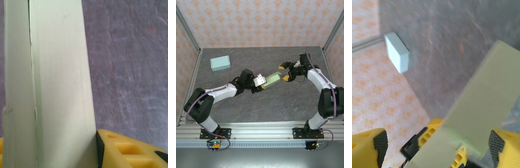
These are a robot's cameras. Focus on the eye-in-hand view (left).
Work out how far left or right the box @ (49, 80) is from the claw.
left by 0.4 in
